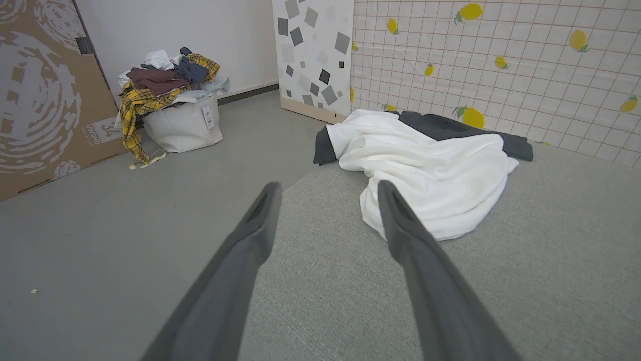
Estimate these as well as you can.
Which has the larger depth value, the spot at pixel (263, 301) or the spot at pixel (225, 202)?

spot at pixel (225, 202)

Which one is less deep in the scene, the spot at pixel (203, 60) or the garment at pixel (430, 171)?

garment at pixel (430, 171)

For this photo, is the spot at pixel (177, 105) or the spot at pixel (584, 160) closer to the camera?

spot at pixel (584, 160)

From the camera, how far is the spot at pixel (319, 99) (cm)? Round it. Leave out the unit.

140

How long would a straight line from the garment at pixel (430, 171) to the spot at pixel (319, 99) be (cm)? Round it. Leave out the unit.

117

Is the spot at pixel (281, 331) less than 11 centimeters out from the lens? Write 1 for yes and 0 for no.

0

